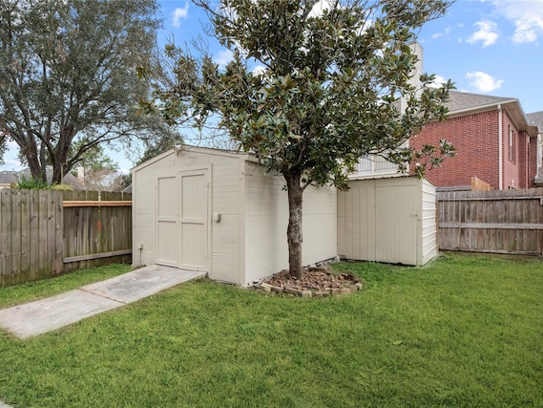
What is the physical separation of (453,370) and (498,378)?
0.30m

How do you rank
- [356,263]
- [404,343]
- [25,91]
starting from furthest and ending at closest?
1. [25,91]
2. [356,263]
3. [404,343]

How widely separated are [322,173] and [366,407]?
351cm

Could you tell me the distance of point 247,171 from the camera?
4.98 meters

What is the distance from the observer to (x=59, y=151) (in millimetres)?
12995

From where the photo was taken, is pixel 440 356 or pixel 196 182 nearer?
pixel 440 356

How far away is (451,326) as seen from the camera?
3.46 metres

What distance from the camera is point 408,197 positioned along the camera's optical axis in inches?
262

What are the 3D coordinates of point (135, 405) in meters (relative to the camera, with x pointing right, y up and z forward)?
(-0.92, -1.35, 2.12)

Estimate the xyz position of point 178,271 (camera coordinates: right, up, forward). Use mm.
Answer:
(-1608, -1175, 5495)

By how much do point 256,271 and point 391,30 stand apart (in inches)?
153

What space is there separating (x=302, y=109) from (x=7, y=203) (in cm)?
485

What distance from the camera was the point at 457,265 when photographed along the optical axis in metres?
6.74

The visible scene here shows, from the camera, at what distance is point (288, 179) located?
17.3 feet

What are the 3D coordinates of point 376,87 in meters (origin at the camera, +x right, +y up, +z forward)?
(1.45, 1.61, 4.45)

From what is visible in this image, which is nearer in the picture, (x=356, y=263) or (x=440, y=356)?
(x=440, y=356)

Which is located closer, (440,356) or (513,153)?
(440,356)

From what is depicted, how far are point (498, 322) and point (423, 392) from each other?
1.90 m

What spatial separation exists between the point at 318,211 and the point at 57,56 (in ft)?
36.3

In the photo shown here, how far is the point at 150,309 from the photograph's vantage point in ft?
12.9

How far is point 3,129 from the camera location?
11.4 meters

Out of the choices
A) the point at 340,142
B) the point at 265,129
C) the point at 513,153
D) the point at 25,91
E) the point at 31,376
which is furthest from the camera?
the point at 513,153

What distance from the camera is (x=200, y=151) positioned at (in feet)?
17.8
